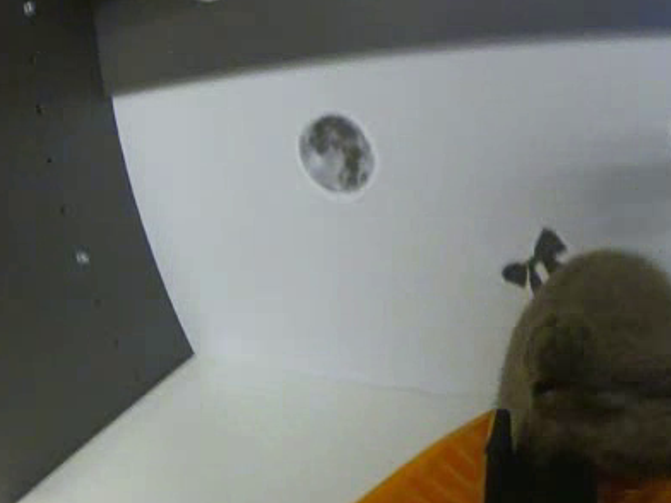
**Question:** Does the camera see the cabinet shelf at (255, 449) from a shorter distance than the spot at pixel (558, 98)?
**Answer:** Nope.

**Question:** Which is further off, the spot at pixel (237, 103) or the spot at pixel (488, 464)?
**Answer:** The spot at pixel (237, 103).

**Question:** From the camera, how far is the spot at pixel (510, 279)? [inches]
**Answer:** Around 9.4 inches.

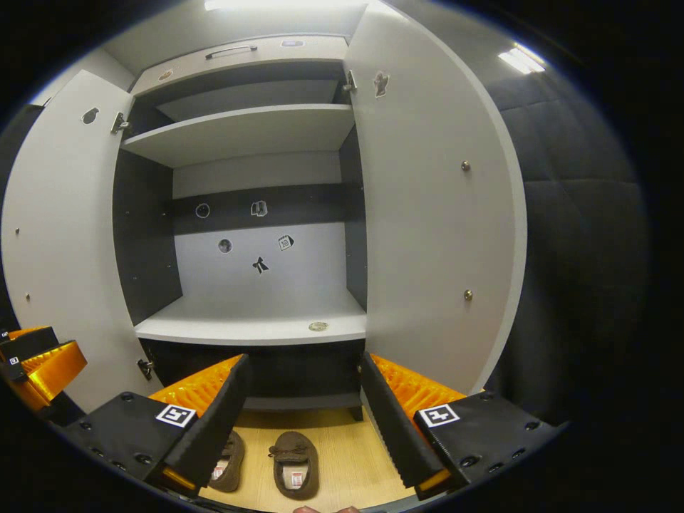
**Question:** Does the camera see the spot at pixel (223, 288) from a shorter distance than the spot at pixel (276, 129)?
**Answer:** Nope.

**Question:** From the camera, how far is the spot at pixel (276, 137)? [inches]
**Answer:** Around 17.6 inches.

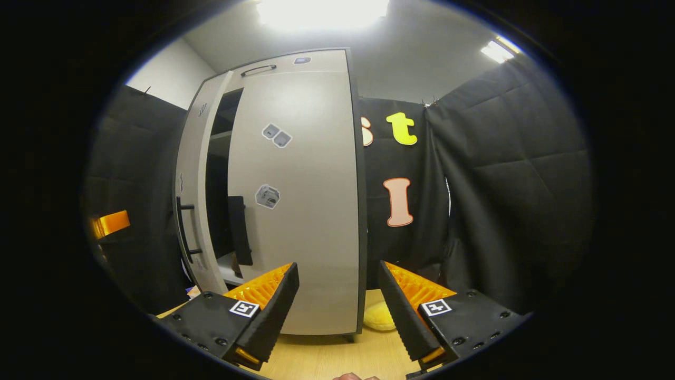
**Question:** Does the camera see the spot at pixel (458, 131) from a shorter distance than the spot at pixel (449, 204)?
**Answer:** Yep.

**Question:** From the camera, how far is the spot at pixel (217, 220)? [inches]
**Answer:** Around 20.2 inches.

